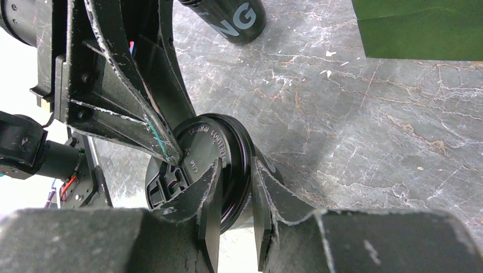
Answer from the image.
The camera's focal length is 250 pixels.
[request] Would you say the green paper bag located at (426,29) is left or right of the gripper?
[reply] Right
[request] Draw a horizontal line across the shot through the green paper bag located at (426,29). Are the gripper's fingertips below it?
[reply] Yes
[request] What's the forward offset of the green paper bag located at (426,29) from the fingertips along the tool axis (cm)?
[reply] 9.4 cm
